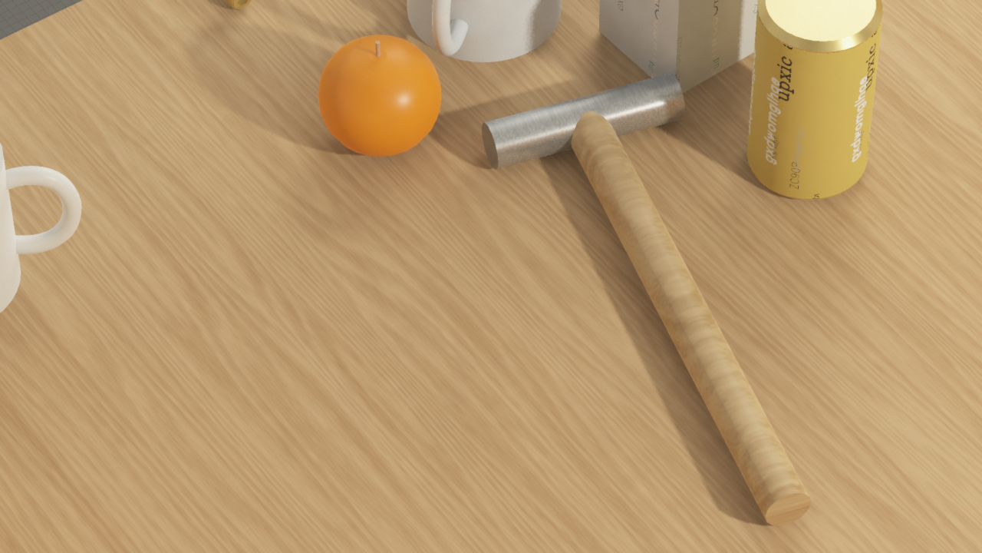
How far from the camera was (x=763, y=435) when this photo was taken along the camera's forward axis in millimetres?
1870

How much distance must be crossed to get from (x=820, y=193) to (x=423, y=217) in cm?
21.6

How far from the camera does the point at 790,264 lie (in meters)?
1.980

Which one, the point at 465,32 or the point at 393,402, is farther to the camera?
the point at 465,32

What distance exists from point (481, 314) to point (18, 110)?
29.9cm

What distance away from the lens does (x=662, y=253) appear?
1.951m

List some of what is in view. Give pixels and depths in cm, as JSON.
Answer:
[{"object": "can", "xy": [812, 94], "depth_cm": 194.4}]

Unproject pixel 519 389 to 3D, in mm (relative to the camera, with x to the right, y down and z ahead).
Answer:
(15, 59, 1923)

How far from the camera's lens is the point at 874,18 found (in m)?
1.931

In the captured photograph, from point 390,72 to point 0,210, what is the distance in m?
0.228

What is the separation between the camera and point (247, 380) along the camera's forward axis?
1928 mm

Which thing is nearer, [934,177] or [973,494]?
[973,494]

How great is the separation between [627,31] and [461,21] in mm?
94

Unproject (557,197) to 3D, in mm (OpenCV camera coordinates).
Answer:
(36, -43, 2012)

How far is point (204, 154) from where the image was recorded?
2.034 meters

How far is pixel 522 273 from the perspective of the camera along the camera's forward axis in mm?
1976

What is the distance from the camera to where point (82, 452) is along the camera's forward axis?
1.897 m
